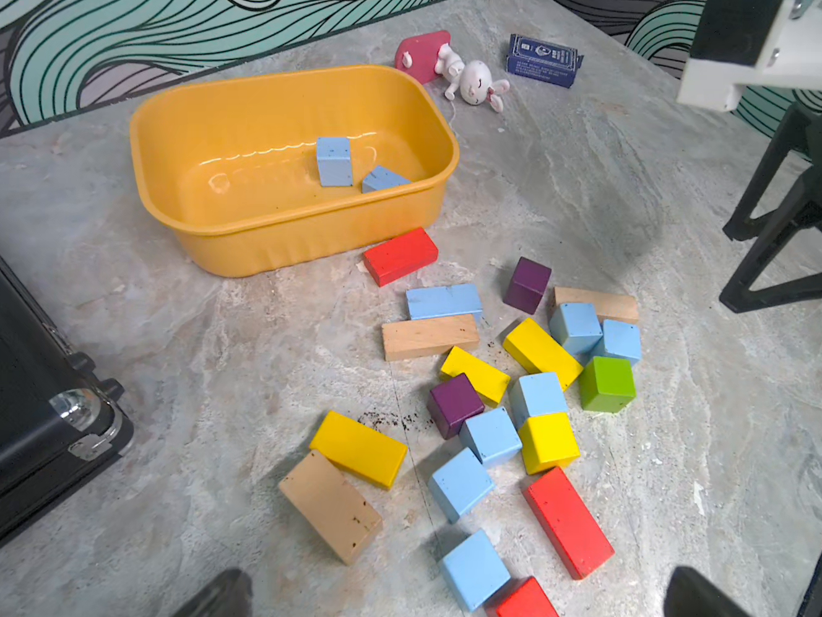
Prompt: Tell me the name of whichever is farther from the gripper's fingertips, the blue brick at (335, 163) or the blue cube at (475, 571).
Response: blue brick

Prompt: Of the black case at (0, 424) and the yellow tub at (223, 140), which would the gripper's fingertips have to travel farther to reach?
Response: yellow tub

